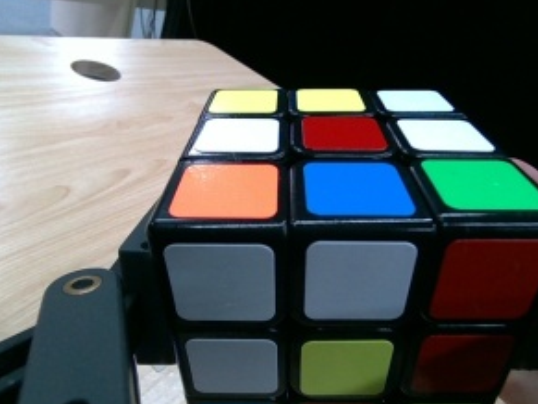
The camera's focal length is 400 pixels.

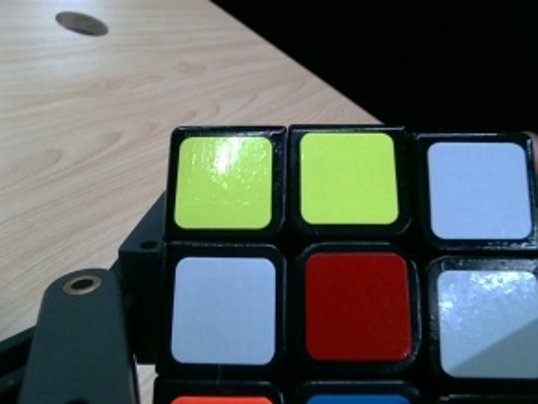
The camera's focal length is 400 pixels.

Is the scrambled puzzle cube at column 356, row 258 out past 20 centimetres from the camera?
no
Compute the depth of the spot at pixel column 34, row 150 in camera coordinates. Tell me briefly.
It's 27.1 centimetres away.
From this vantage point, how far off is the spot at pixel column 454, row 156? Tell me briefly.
7.2 centimetres or so.
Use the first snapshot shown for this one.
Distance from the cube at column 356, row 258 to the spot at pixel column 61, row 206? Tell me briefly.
Estimated: 25.0 centimetres.
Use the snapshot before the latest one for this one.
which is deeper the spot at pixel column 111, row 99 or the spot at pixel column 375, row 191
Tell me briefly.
The spot at pixel column 111, row 99 is the more distant one.
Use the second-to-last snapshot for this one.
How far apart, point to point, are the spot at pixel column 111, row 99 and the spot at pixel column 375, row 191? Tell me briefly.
My estimate is 38.6 centimetres.
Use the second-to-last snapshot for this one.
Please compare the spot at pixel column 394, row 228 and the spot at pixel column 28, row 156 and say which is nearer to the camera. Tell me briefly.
The spot at pixel column 394, row 228, I think.
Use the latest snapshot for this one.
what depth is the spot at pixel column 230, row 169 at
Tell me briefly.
Looks like 7.5 centimetres.
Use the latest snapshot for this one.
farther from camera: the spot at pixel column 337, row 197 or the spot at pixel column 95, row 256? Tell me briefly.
I think the spot at pixel column 95, row 256.
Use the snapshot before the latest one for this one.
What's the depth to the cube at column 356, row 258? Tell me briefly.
It's about 6.3 centimetres away.
